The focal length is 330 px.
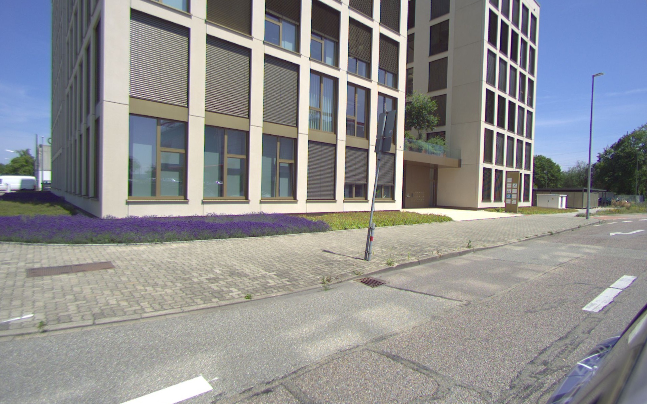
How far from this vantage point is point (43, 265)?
615 cm

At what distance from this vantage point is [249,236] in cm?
1070

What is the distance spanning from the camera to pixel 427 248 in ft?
30.9

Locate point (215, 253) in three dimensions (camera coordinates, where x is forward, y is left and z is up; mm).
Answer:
(8019, 2485, -1272)

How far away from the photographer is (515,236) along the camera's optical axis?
1328cm

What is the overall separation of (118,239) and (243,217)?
18.4 ft

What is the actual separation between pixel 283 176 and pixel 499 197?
86.8ft

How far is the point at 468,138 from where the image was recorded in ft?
101

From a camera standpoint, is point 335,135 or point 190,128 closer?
point 190,128

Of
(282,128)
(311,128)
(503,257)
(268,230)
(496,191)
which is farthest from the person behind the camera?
(496,191)

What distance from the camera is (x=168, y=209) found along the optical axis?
12.7m

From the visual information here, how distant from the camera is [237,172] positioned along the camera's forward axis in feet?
49.8

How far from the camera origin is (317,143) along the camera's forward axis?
57.8 ft

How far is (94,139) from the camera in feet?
44.4

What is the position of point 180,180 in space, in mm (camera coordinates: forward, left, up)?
(13515, 5617, 666)

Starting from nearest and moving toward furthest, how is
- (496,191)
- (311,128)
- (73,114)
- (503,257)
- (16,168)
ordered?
(503,257) → (311,128) → (73,114) → (496,191) → (16,168)

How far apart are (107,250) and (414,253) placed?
7.37 m

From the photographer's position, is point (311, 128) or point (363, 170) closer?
point (311, 128)

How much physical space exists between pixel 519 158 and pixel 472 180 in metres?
10.2

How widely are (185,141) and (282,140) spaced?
4.87 m

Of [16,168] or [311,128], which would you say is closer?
[311,128]

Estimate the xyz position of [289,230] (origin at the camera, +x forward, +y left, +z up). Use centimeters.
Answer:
(1136, 101, -106)

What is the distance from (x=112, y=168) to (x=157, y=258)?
6080 mm
